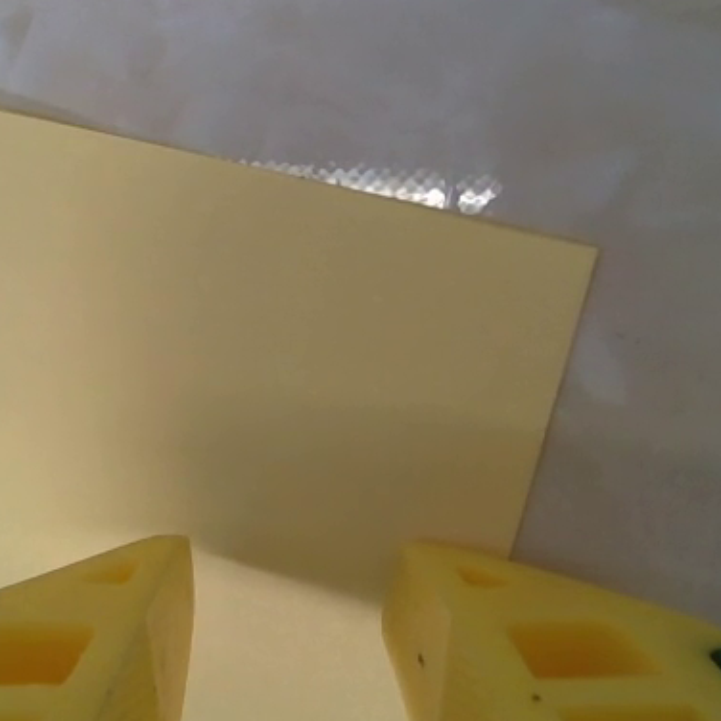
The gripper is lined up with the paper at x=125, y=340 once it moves 2.3cm left and 2.4cm up.
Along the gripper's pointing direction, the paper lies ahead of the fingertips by 1.6cm.
